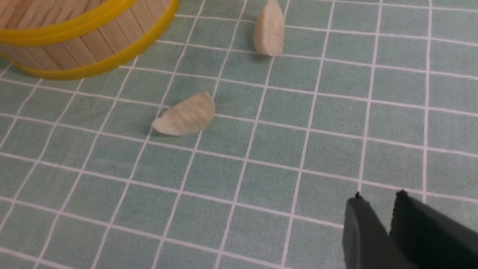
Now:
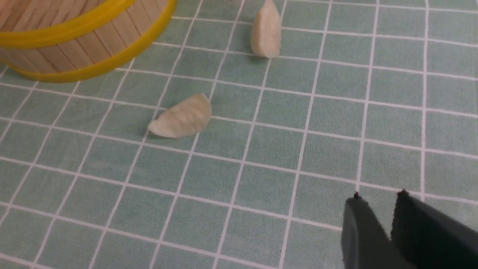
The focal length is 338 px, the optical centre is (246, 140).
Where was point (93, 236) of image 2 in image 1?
[97, 232]
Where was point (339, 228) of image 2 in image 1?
[341, 226]
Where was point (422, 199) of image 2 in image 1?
[424, 198]
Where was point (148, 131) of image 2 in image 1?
[151, 129]
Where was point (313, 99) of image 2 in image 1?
[316, 97]
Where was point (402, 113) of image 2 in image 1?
[404, 112]
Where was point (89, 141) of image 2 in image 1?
[93, 138]
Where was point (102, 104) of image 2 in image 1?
[106, 101]
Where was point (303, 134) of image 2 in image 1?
[306, 133]
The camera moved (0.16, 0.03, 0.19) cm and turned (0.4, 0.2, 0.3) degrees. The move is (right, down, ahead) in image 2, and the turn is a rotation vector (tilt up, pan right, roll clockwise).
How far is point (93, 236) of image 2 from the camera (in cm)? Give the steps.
In image 1: (97, 232)
Lens distortion: small
With the camera's turn undone = (97, 232) rotated by (-0.4, -0.2, -0.3) degrees = (96, 235)
Shift in x = 96 − 93 = 3 px, too small to triangulate
Depth by eye ≈ 28.3 cm
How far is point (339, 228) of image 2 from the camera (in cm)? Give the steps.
In image 1: (341, 226)
Lens distortion: small
With the camera's turn undone = (341, 226) rotated by (-0.4, -0.2, -0.3) degrees = (340, 228)
Shift in x = 340 − 339 = 1 px, too small to triangulate
Depth by eye ≈ 26.2 cm
